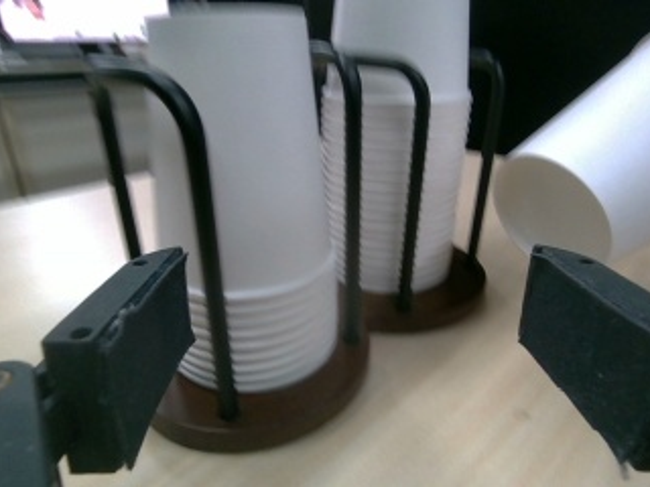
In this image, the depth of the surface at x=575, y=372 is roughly 0.079 m.
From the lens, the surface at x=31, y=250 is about 0.314 m away.
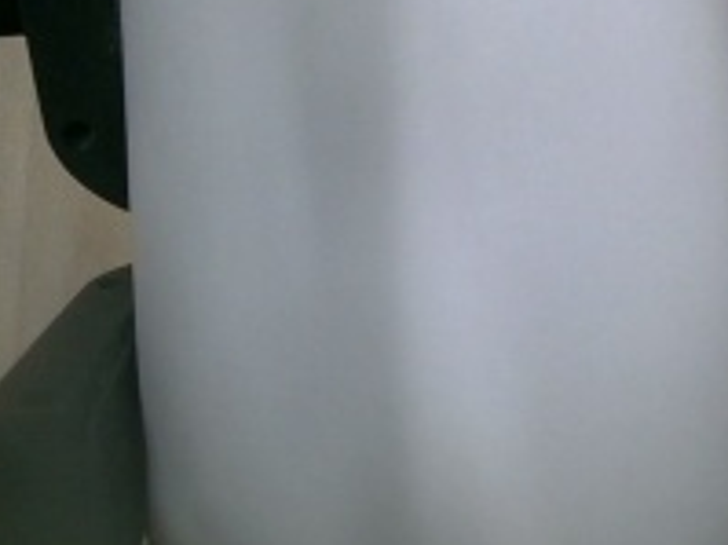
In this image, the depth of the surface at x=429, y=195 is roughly 0.053 m.
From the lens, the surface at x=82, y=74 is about 0.065 m away.
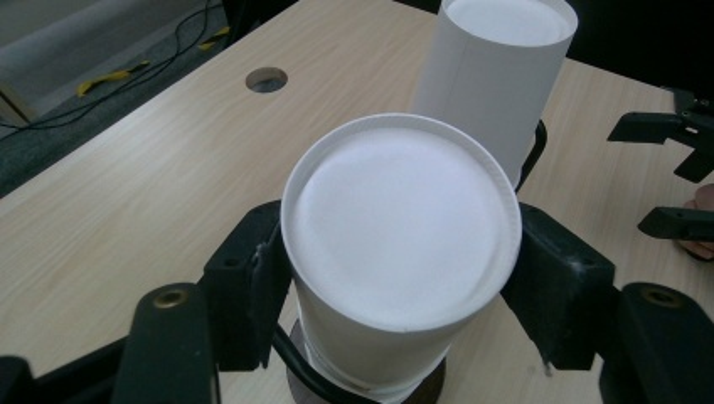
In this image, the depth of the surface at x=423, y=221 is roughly 0.085 m.
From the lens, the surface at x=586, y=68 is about 0.455 m away.
